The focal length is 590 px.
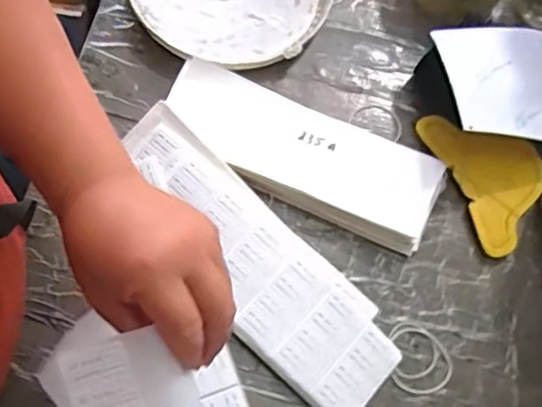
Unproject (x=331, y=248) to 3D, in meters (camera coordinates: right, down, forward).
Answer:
(0.054, 0.042, 0.550)

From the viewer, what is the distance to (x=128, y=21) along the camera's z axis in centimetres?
59.9

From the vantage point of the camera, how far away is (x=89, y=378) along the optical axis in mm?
317

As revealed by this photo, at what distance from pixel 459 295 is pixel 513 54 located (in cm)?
23.2

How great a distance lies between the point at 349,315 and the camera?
51.1 centimetres

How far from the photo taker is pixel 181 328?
307 mm

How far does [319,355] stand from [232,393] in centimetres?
7.9

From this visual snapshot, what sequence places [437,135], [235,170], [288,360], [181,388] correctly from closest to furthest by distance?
[181,388] < [288,360] < [235,170] < [437,135]

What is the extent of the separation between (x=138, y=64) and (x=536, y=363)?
0.460 metres

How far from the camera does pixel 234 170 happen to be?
542 mm

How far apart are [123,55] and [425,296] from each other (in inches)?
14.67

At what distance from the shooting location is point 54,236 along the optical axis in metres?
0.504

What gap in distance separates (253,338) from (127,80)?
0.281m

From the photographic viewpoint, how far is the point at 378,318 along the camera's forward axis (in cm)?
52.8

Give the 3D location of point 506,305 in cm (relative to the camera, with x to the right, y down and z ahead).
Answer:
(20.7, 9.2, 55.5)

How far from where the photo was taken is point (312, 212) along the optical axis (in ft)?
1.830

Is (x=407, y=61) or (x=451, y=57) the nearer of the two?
(x=451, y=57)

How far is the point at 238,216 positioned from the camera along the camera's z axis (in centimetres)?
51.5

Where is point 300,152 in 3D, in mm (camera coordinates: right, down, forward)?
(26, -47, 558)

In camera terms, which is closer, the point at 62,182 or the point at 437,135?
the point at 62,182

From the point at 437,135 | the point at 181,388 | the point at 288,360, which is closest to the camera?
the point at 181,388

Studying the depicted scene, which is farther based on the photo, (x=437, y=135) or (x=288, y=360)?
(x=437, y=135)

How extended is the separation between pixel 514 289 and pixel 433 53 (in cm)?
23.1
